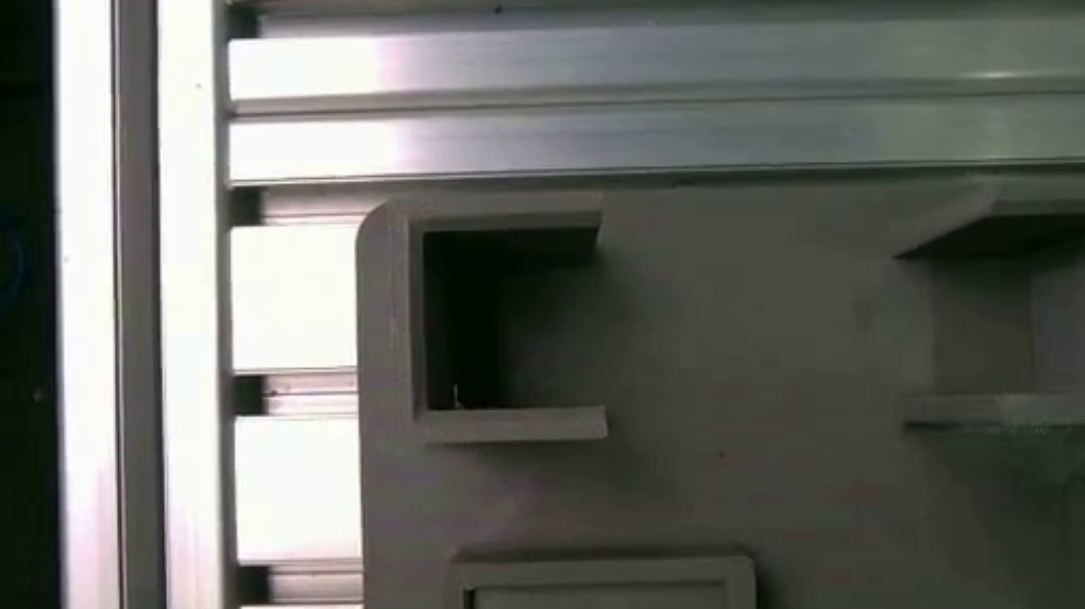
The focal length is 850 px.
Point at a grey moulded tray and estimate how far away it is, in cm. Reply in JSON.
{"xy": [1066, 302], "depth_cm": 15.6}
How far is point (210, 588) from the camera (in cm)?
17.9
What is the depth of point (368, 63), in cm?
18.1
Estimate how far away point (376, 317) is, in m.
0.174
